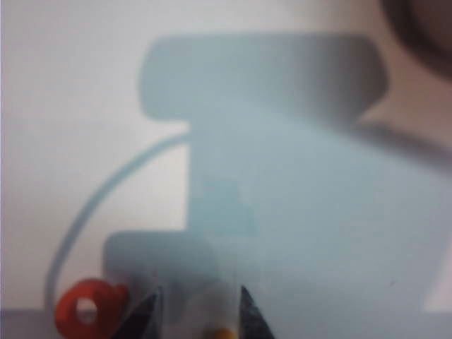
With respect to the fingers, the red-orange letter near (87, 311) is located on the left.
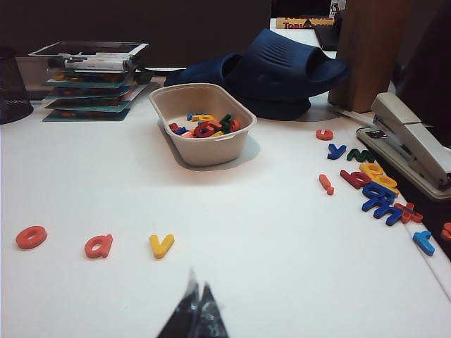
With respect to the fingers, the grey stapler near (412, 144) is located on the right.
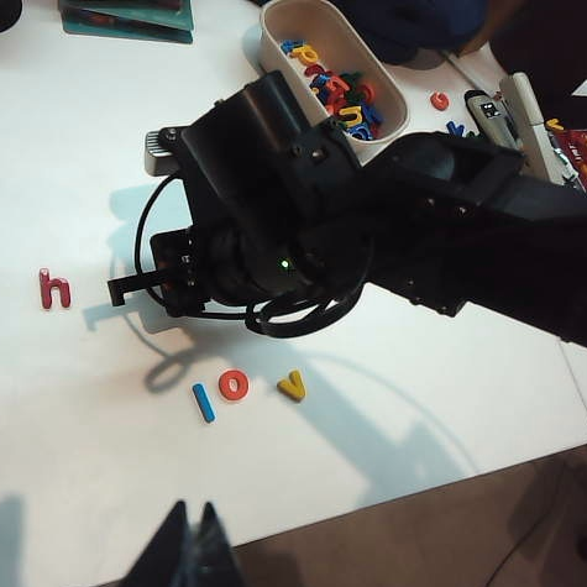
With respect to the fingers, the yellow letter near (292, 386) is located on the right.
